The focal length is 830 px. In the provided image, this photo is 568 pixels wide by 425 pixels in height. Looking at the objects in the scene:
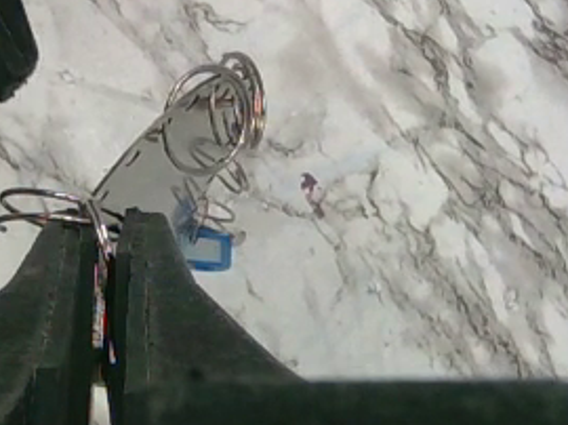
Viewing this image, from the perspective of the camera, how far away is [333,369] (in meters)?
0.42

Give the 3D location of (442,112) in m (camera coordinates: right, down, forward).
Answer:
(0.085, -0.055, 0.463)

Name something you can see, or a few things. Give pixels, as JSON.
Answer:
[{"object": "hoop band", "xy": [156, 169]}, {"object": "blue key", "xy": [205, 245]}, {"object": "small wire ring", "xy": [36, 211]}]

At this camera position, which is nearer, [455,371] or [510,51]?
[455,371]

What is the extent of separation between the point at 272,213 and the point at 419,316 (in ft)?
0.29

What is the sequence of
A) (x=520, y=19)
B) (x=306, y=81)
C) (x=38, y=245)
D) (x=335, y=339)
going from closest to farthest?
(x=38, y=245) < (x=335, y=339) < (x=306, y=81) < (x=520, y=19)

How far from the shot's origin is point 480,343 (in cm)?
43.2

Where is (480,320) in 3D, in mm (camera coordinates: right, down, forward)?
(95, 52, 435)

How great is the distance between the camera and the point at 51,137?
1.397 ft

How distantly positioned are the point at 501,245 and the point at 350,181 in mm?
82

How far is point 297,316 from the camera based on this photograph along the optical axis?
1.382 ft

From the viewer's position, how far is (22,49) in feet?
0.38

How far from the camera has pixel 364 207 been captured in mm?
442

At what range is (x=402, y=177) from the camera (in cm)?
45.0

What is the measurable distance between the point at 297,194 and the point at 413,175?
0.06 meters

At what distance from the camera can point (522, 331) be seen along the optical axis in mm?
437

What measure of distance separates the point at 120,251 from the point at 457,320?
13.25 inches

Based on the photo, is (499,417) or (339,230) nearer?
(499,417)
